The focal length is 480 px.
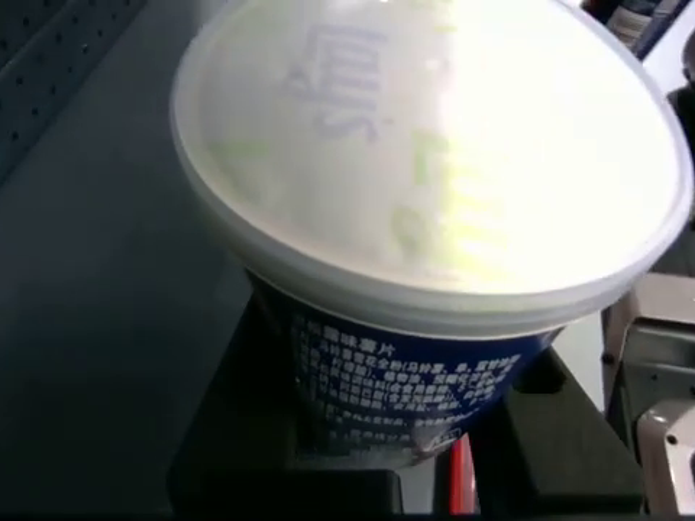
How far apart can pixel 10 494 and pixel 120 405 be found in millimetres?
54

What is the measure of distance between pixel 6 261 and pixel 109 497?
5.89 inches

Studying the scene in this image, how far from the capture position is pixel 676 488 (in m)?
0.341

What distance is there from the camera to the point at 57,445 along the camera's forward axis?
0.218 m

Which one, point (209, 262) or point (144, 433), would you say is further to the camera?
point (209, 262)

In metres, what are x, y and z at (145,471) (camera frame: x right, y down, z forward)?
(-0.093, 0.097, 0.216)

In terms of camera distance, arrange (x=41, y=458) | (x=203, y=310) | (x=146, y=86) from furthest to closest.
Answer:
(x=146, y=86), (x=203, y=310), (x=41, y=458)

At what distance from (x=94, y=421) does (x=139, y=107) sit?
0.232 m

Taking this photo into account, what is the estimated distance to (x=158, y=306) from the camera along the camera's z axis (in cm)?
26.3

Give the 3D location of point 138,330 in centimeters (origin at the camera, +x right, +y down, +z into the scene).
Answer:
(-11.2, 3.8, 25.4)

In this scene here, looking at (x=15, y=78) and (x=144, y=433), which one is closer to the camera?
(x=144, y=433)

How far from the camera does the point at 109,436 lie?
0.223m

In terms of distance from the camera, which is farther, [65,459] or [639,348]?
[639,348]

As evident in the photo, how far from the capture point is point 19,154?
31.3 centimetres

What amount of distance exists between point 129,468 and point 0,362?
0.089m

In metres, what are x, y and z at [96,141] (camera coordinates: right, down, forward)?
(-0.174, -0.083, 0.329)

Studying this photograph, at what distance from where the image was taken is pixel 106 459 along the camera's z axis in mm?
216

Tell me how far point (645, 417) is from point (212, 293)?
350 mm

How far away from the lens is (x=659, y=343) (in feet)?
1.364

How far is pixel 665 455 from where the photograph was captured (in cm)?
35.6

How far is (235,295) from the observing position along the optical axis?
0.891ft

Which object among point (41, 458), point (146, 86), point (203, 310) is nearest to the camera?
point (41, 458)
